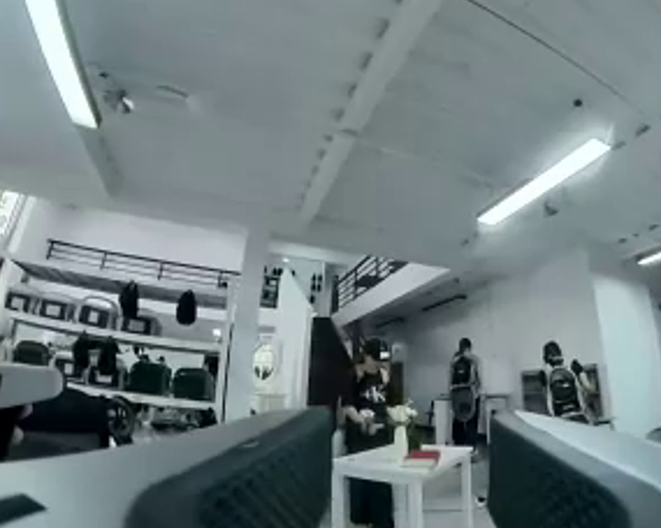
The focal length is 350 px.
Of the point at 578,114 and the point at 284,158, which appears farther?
the point at 284,158

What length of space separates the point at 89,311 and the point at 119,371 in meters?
0.519

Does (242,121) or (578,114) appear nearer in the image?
(578,114)

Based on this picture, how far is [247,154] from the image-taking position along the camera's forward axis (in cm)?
285.6

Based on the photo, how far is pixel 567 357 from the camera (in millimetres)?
3641

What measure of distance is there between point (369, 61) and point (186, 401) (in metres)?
2.606

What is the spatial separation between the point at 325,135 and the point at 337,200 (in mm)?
988

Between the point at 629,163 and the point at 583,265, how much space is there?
1721 millimetres

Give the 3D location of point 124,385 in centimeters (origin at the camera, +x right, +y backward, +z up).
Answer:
(-165.1, -263.7, -95.8)

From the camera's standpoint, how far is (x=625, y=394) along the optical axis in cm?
308.6

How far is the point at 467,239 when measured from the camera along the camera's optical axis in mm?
4072

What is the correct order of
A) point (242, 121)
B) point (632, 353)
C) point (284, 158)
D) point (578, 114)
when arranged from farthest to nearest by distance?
point (632, 353) > point (284, 158) > point (242, 121) > point (578, 114)

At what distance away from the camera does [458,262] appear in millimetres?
4170

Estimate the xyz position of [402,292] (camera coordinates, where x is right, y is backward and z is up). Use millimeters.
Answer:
(1163, -5649, -487)

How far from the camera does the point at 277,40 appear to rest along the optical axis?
5.819 ft

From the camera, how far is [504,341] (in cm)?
471.0

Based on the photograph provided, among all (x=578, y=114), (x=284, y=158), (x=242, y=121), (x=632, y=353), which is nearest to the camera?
(x=578, y=114)

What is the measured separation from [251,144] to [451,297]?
14.573ft

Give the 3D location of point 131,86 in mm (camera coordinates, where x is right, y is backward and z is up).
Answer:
(-1427, -2186, 1180)

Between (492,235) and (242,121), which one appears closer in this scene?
(242,121)

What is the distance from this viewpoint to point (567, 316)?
3723 mm

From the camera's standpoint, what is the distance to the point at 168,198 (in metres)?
3.475

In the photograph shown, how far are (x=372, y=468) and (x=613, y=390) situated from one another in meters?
3.222
